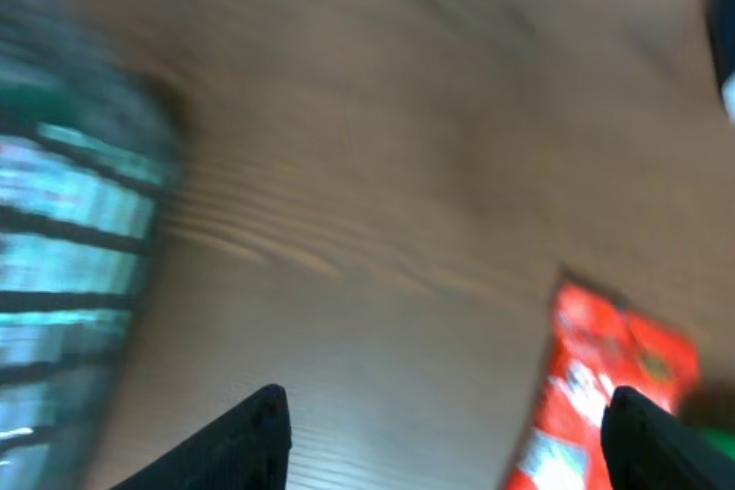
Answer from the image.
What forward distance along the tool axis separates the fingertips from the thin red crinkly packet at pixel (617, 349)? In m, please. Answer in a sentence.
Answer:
Depth-wise, along the approach, the thin red crinkly packet at pixel (617, 349) lies in front of the fingers by 0.212 m.
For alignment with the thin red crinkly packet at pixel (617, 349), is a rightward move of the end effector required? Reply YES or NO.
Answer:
YES
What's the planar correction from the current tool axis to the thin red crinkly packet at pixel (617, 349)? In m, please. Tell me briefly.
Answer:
Move 0.127 m right and 0.155 m down.
